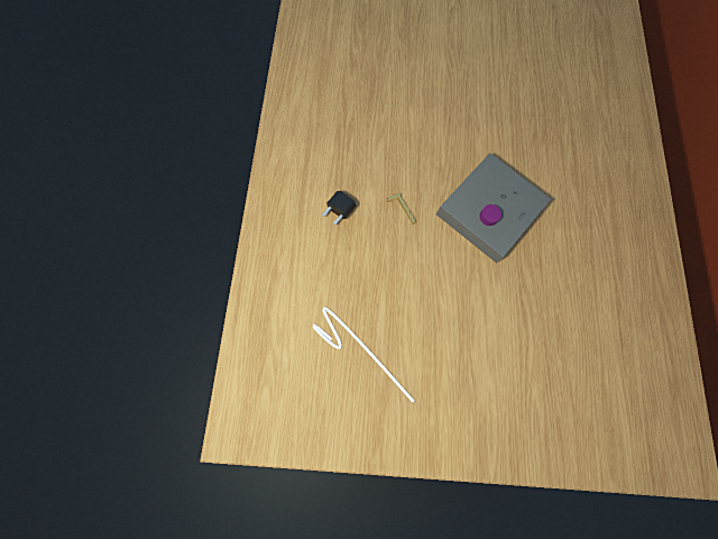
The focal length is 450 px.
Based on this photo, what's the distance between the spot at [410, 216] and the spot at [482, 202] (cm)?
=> around 10 cm
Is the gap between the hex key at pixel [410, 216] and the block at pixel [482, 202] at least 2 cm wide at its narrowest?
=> yes
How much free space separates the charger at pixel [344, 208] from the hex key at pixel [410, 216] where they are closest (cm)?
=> around 5 cm
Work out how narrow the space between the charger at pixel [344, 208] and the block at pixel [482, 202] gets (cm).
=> around 11 cm
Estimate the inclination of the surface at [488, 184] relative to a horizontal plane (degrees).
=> around 0°
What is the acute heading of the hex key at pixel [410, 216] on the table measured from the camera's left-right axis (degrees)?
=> around 62°
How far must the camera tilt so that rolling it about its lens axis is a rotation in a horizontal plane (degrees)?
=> around 19°
